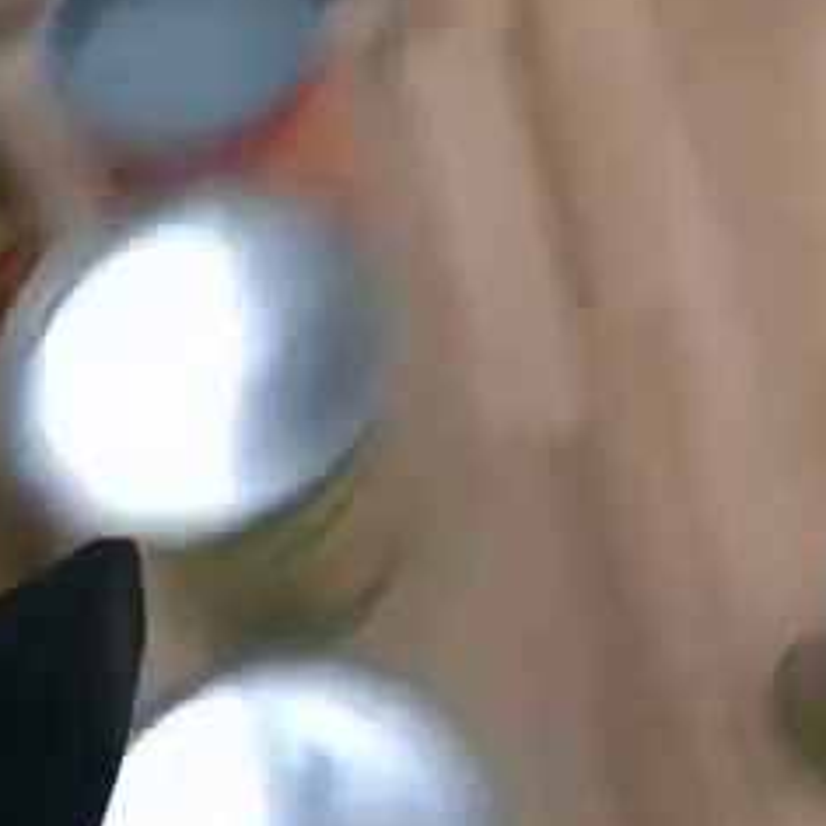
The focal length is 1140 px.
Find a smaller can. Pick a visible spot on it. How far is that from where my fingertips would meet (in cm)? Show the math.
Where the fingertips would meet: pixel (509, 577), depth ≈ 10.9 cm
Smaller can: pixel (194, 341), depth ≈ 20.3 cm
Forward = object depth − fingertip depth = 20.3 − 10.9 = 9.4 cm
Right of the fingertips ≈ -4.7 cm
Down from the fingertips ≈ -2.6 cm
Distance = √(forward² + right² + down²) = √(9.4² + (-4.7)² + (-2.6)²) = 10.8 cm
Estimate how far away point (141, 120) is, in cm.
24.1
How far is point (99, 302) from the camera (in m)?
0.207
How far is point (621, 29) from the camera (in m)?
0.531
